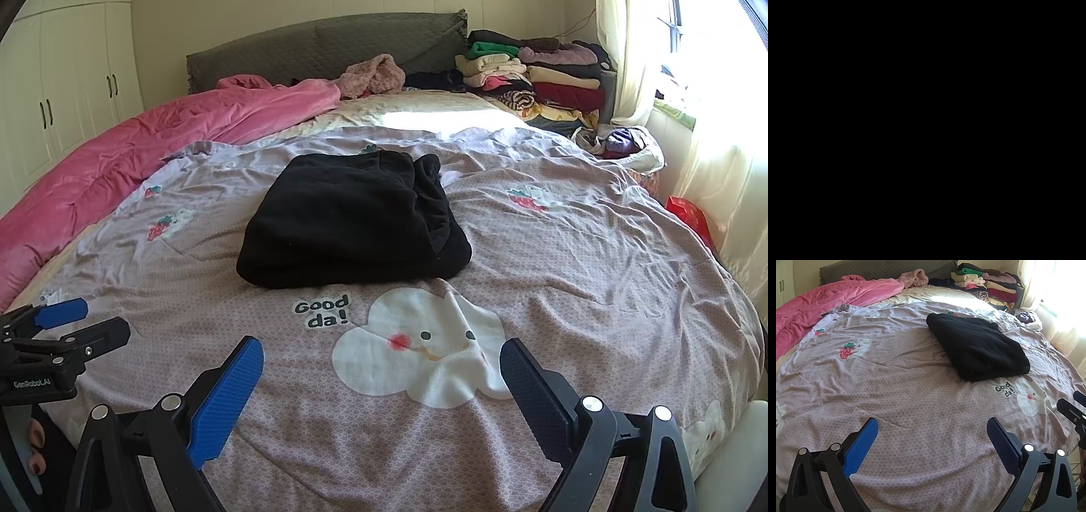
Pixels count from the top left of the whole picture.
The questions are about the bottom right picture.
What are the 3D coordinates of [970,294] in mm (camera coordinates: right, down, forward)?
(497, -1150, 1349)

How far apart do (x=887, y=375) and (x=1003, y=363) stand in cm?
22.3

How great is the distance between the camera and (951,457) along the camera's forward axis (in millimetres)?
151

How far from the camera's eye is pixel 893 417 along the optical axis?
0.590 feet

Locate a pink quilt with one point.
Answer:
[807, 315]

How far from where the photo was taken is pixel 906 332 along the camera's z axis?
35.8 centimetres

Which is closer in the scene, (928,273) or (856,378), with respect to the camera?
(856,378)

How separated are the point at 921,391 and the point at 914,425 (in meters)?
0.062

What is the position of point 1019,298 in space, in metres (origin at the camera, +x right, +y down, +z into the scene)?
(1.272, -1.237, 1.299)

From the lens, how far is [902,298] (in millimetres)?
795

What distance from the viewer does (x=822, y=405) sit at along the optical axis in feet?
0.570

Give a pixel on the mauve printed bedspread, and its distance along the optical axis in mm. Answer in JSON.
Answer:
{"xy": [899, 396], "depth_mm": 208}

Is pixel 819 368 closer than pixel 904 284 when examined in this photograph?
Yes

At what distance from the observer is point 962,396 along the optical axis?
0.214 m

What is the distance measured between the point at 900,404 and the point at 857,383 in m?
0.096

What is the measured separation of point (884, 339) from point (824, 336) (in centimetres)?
27.0

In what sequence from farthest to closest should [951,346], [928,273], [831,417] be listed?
1. [928,273]
2. [951,346]
3. [831,417]

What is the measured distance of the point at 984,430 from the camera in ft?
0.577

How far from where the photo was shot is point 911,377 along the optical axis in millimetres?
240

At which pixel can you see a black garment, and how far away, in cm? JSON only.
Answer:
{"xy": [977, 348], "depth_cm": 22.6}
